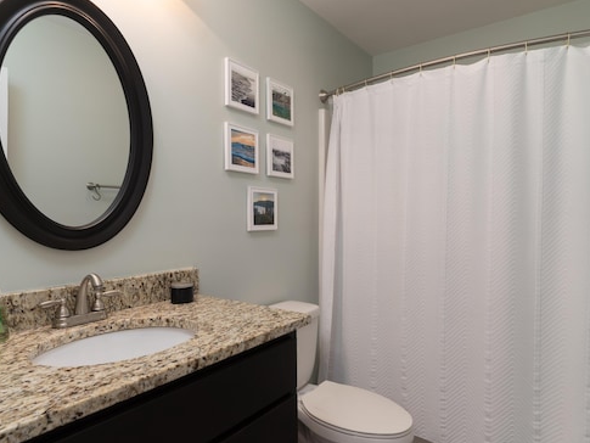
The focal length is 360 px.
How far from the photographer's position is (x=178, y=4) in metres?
1.36

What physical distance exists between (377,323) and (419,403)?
43cm

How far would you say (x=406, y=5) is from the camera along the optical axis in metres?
2.06

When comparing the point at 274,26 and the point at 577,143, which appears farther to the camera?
the point at 274,26

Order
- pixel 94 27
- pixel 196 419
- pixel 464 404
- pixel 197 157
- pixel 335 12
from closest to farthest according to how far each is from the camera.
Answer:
pixel 196 419, pixel 94 27, pixel 197 157, pixel 464 404, pixel 335 12

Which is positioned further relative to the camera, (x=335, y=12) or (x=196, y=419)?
(x=335, y=12)

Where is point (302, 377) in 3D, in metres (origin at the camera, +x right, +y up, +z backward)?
(0.03, -0.74, -1.72)

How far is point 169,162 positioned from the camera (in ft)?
4.39

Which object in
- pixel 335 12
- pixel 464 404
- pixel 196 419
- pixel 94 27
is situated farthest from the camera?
pixel 335 12

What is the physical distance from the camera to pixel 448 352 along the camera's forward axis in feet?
5.83

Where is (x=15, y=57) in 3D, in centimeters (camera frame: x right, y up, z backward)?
(-77, 45, -95)

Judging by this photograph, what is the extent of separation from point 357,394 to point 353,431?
28 centimetres

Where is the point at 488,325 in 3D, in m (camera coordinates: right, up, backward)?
(0.87, -0.47, -1.68)

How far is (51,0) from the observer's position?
3.28 feet

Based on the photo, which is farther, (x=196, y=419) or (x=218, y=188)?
(x=218, y=188)

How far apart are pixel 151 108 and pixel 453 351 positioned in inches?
67.4

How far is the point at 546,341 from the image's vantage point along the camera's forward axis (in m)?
1.58

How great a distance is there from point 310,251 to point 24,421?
5.59ft

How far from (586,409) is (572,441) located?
16 centimetres

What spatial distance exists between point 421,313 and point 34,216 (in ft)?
5.54

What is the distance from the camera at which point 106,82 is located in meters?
1.15

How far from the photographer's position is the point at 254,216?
170 cm

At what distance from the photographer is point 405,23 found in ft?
7.45
